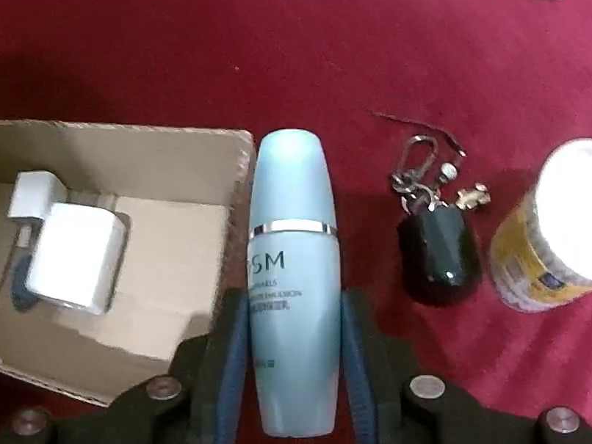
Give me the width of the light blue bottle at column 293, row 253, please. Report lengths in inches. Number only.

1.0

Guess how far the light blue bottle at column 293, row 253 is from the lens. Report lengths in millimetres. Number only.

116

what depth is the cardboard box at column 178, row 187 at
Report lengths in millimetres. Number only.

233

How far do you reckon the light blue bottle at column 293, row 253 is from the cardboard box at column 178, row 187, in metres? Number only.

0.133

